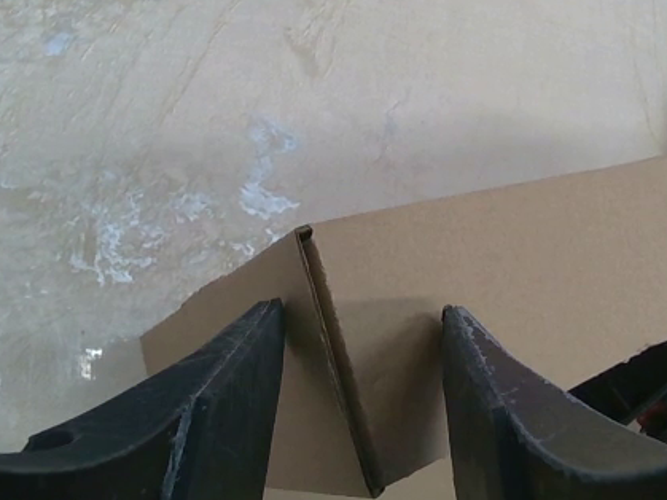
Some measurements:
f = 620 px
Query: I want to know how far the point at (x=37, y=169) is from the camera.
Result: roughly 29.1 cm
Query: What's the z-distance of the point at (x=7, y=277) from the camera?
Result: roughly 27.6 cm
Query: Depth to the point at (x=432, y=249), please.
Result: roughly 15.5 cm
Query: What's the z-distance of the point at (x=592, y=207) from the camera?
Result: roughly 18.5 cm
Query: Tell me the distance between the camera and the point at (x=624, y=32).
Result: roughly 53.5 cm
